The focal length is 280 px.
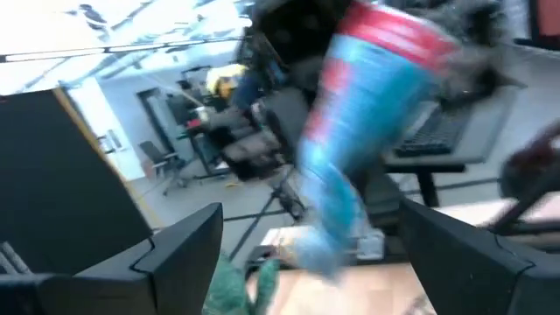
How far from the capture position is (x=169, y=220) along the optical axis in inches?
144.83

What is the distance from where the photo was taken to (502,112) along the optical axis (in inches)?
35.07

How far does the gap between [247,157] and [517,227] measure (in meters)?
0.564

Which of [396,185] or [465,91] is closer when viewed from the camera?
[465,91]

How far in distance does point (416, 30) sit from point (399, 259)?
56.5 cm

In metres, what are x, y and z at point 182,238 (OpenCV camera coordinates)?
(-0.027, 0.021, 0.075)

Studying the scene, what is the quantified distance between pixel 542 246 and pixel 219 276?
53.8 cm

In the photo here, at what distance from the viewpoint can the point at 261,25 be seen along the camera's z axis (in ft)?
0.579

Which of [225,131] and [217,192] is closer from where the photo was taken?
[225,131]

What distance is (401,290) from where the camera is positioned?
513mm

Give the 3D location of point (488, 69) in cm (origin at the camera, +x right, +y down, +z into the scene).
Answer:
(11.3, -5.0, 15.3)

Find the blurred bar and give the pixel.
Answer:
[363,114]

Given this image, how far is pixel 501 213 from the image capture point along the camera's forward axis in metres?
0.486

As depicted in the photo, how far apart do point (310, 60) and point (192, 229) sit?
147 mm

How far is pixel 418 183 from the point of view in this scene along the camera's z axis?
849mm

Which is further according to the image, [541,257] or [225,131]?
[225,131]

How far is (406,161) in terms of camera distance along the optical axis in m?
0.821

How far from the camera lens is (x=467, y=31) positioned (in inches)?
5.85
